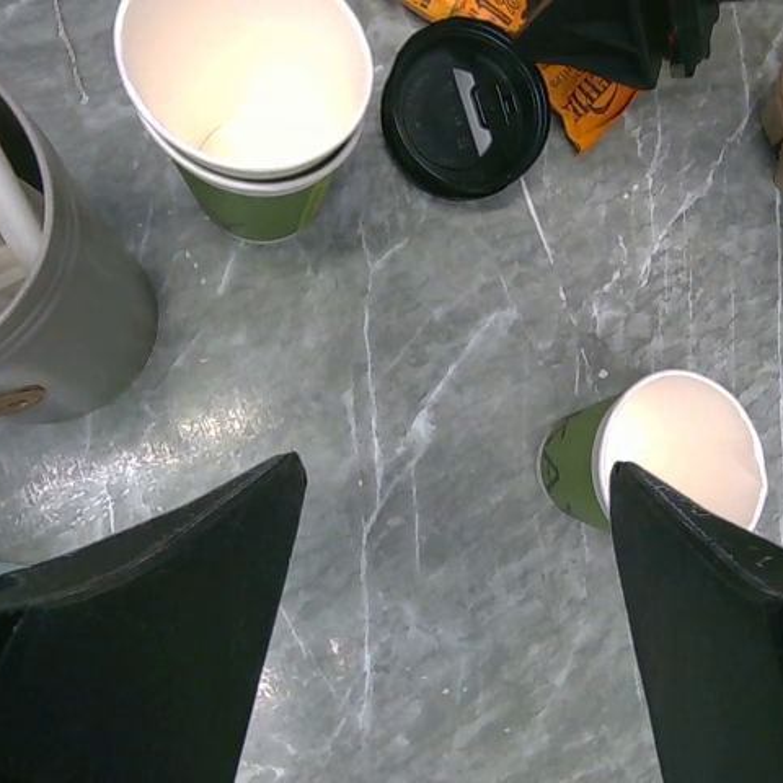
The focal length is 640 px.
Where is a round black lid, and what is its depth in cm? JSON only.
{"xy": [465, 113], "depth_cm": 36.1}
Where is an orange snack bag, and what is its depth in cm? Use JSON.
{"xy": [588, 101], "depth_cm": 39.9}
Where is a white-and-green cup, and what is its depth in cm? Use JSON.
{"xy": [679, 424], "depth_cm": 29.7}
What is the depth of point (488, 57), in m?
0.359
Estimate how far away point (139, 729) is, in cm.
8.0
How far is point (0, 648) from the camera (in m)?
0.057
